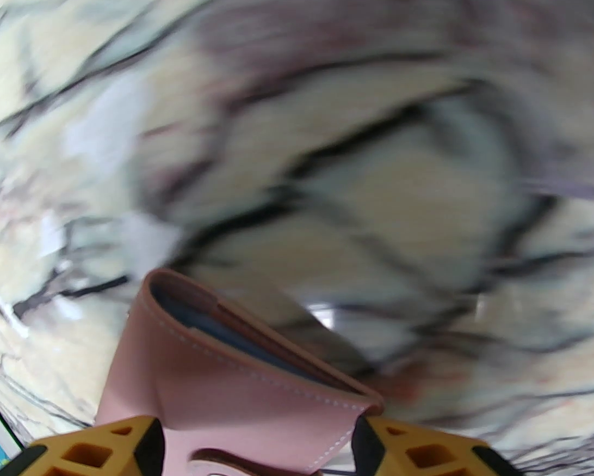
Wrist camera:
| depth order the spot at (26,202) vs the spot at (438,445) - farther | The spot at (26,202) |
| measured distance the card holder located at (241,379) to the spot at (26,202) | 10.1 centimetres |
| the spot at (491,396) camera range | 8.9 centimetres |
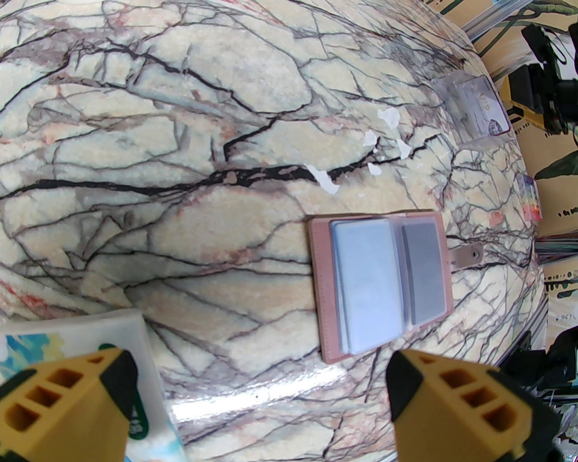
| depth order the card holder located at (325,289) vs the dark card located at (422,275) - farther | The dark card |
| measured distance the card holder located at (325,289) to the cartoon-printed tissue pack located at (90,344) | 14.9 centimetres |
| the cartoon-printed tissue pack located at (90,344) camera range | 9.8 centimetres |
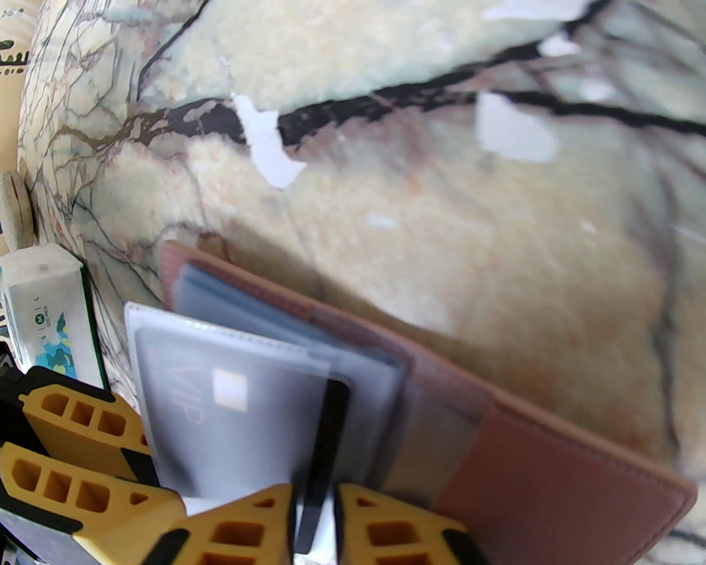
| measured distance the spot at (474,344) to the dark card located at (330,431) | 3.7 centimetres |
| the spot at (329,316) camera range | 8.0 centimetres |
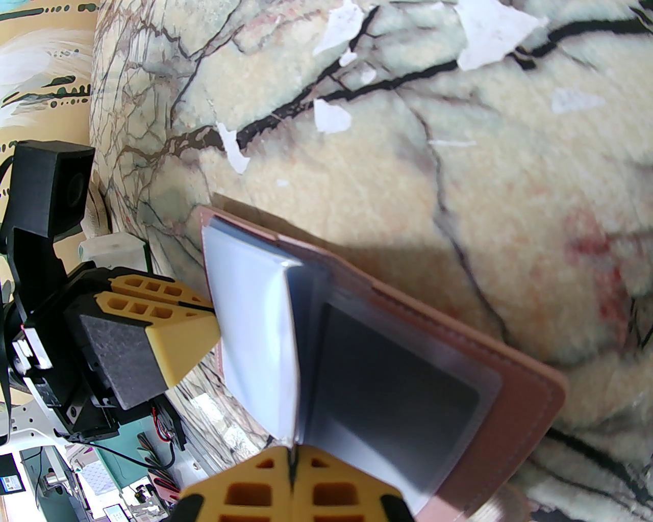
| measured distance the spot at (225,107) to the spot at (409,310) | 11.3 centimetres |
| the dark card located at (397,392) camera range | 8.6 centimetres |
